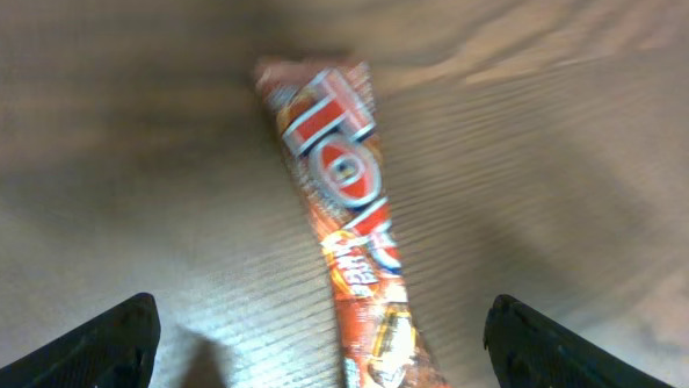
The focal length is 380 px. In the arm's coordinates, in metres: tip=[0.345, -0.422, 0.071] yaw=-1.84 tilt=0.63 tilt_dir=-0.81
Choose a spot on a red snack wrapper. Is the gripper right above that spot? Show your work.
Red snack wrapper: pixel (316, 91)
Spot straight below the gripper: (257, 271)
Gap right in the picture ≈ 0.020 m
Gap up in the picture ≈ 0.078 m
Picture right, in the arm's axes = (cos(yaw), sin(yaw)) = (cos(-1.84), sin(-1.84)) = (-0.266, -0.964)
Picture up, in the arm's axes = (-sin(yaw), cos(yaw)) = (0.964, -0.266)
Move = gap right × picture right + gap up × picture up = 0.020 × (-0.266, -0.964) + 0.078 × (0.964, -0.266) = (0.070, -0.040) m
New position = tip + move = (0.345, -0.422) + (0.070, -0.040) = (0.415, -0.462) m
Distance to move = √(0.070² + (-0.040)²) = 0.081 m
Lined up (within 0.02 m)? 0.081 ≥ 0.02, so no
